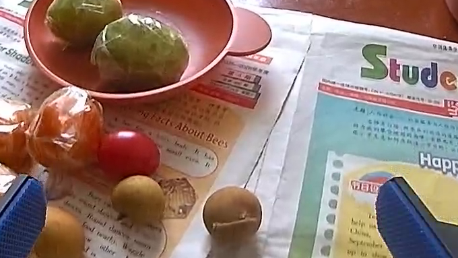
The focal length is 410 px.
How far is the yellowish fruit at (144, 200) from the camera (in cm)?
18.2
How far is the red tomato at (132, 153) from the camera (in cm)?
20.2
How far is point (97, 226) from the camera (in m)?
0.185
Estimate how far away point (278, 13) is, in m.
0.309
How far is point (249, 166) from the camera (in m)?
0.211
